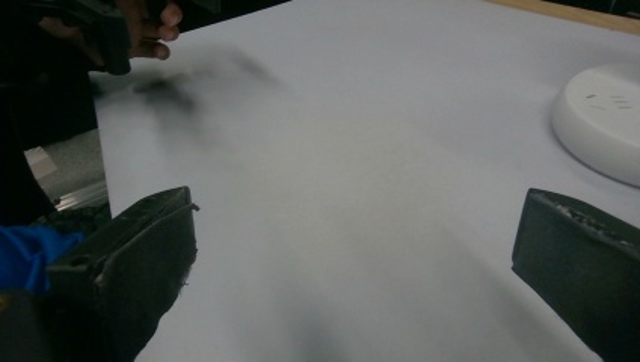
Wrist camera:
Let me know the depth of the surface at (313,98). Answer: 32 cm.
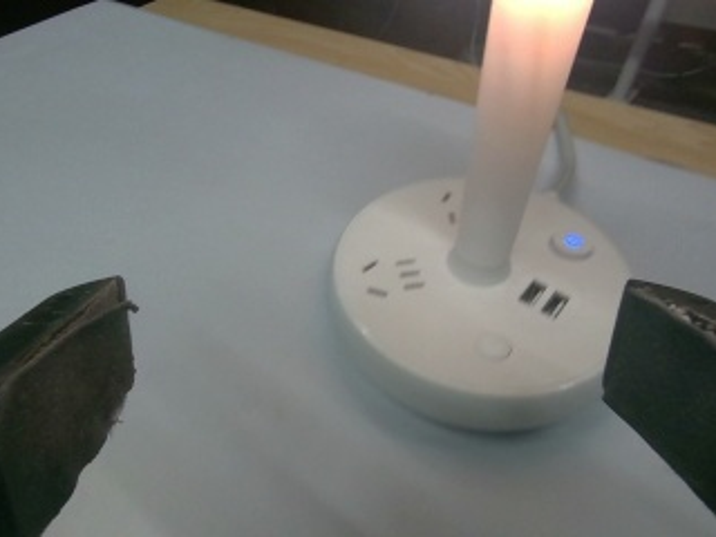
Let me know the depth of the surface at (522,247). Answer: 20 cm.
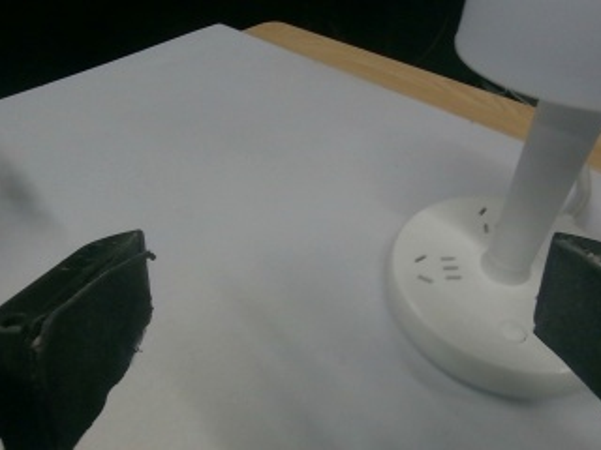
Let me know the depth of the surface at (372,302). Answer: 24 cm.
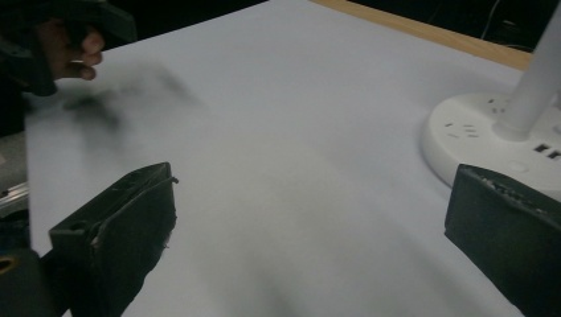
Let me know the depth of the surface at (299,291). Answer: 18 cm.
